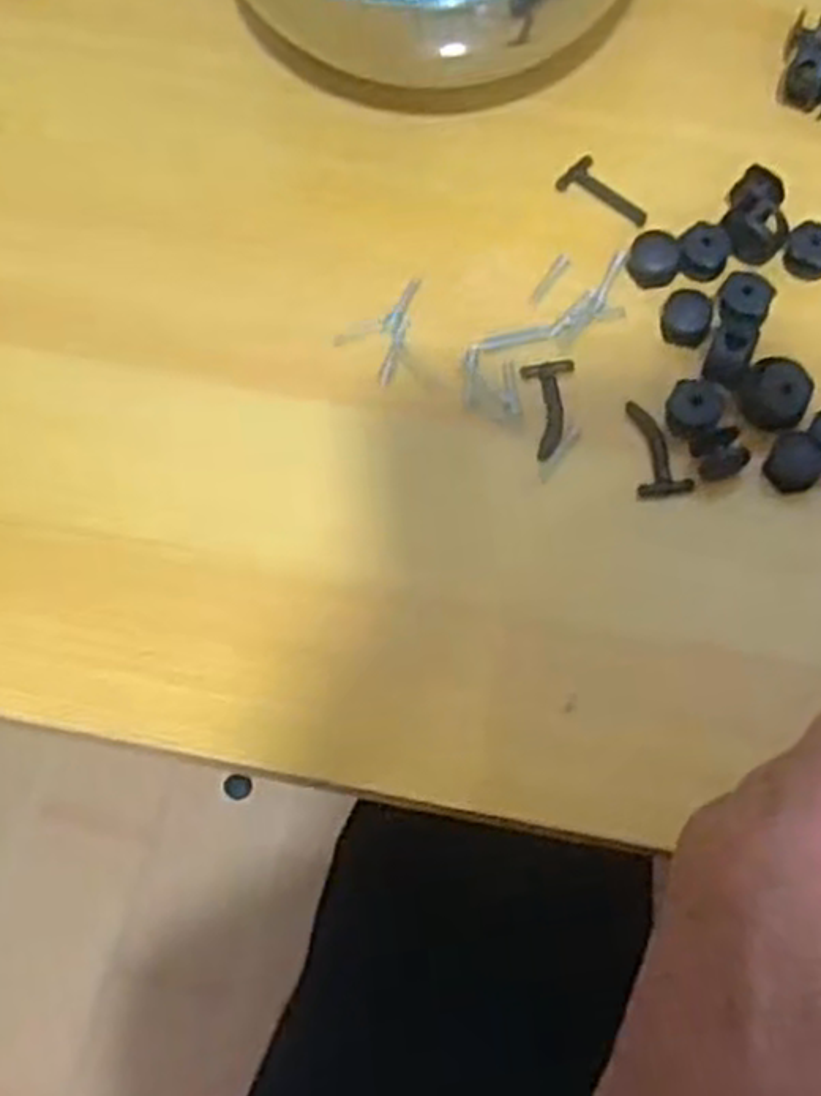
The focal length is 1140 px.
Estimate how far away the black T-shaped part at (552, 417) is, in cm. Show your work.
Endpoints: (526, 364), (547, 463)
Real size ≈ 2.6 cm
Size in the image = √((547 - 526)² + (463 - 364)²) = 101 px
Distance from the camera = focal length · real size / size in the image = 1140 · 2.6 / 101 = 29.3 cm
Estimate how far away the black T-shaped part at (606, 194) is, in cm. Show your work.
Endpoints: (575, 160), (642, 229)
Real size ≈ 2.6 cm
Size in the image = √((642 - 575)² + (229 - 160)²) = 96 px
Distance from the camera = focal length · real size / size in the image = 1140 · 2.6 / 96 = 30.9 cm
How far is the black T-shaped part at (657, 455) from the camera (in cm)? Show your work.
Endpoints: (635, 401), (649, 500)
Real size ≈ 2.5 cm
Size in the image = √((649 - 635)² + (500 - 401)²) = 100 px
Distance from the camera = focal length · real size / size in the image = 1140 · 2.5 / 100 = 28.5 cm
